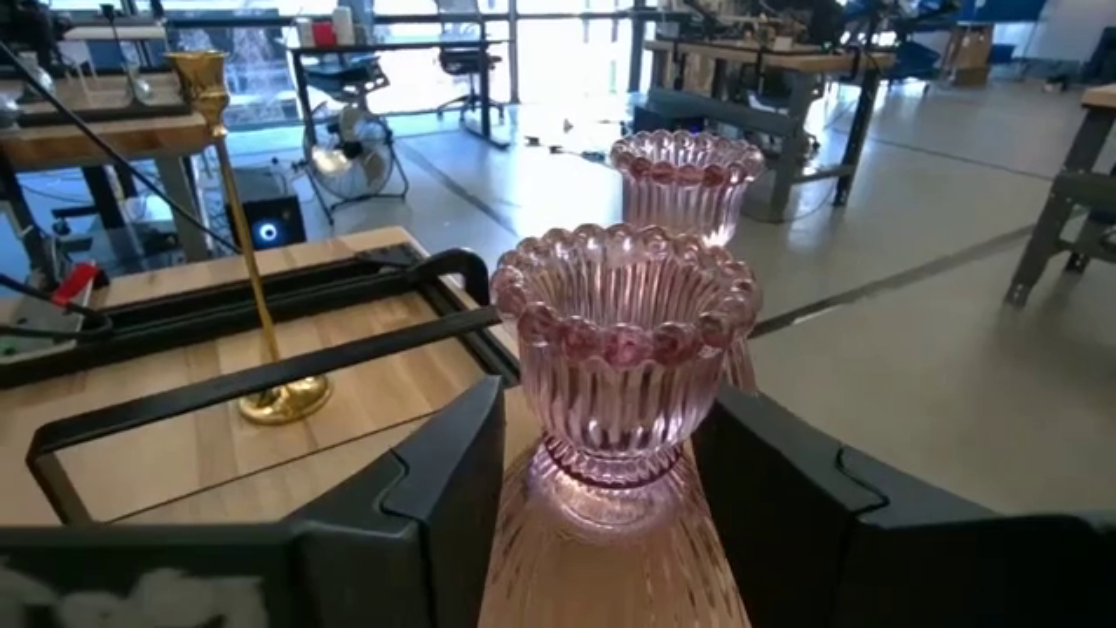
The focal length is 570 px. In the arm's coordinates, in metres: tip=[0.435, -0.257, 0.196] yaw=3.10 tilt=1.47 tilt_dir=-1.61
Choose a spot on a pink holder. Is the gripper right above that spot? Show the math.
Pink holder: pixel (621, 375)
Where the gripper would land: (609, 403)
Error right in the image ≈ 0.000 m
Error up in the image ≈ -0.021 m (as if seen from straight overhead; perspective puts the point's pixel above the landing spot)
Image right, in the arm's axes = (cos(yaw), sin(yaw)) = (cos(3.10), sin(3.10)) = (-0.999, 0.042)
Image up, in the arm's axes = (-sin(yaw), cos(yaw)) = (-0.042, -0.999)
Move = error right × image right + error up × image up = 0.000 × (-0.999, 0.042) + (-0.021) × (-0.042, -0.999) = (0.001, 0.021) m
New position = tip + move = (0.435, -0.257) + (0.001, 0.021) = (0.436, -0.236) m
Length of the move = √(0.001² + 0.021²) = 0.021 m
Lined up (within 0.02 m)? 0.021 ≥ 0.02, so no
